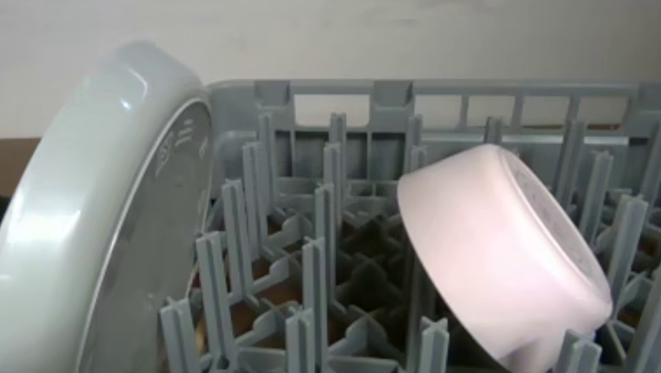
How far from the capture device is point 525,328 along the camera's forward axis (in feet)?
0.822

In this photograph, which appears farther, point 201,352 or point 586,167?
point 586,167

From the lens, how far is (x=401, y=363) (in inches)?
12.36

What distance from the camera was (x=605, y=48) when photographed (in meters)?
0.617

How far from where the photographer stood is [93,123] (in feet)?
0.475

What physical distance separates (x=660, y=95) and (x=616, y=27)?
7.26 inches

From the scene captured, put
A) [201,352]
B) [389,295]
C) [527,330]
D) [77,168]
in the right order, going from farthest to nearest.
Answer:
[389,295], [201,352], [527,330], [77,168]

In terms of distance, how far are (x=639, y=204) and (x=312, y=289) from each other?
0.191 meters

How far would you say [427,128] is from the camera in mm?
483

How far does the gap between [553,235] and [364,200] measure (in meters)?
0.202

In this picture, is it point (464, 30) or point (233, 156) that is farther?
point (464, 30)

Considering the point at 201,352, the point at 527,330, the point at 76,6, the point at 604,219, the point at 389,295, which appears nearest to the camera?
the point at 527,330

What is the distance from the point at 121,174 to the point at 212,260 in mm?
148

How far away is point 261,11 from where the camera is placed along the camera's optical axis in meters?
0.581

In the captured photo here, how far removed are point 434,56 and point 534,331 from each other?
41.1 centimetres

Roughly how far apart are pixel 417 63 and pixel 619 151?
0.762ft

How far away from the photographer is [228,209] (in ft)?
1.116

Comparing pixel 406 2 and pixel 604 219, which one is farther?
pixel 406 2

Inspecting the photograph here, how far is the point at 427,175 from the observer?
0.294 meters

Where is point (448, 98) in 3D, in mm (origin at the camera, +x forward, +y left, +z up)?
(487, -96, 72)

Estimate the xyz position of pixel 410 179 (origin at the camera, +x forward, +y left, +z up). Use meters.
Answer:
(0.302, -0.040, 0.003)

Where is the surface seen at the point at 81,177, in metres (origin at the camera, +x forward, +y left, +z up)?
(0.135, 0.062, 0.002)

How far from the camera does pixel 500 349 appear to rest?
25.3cm
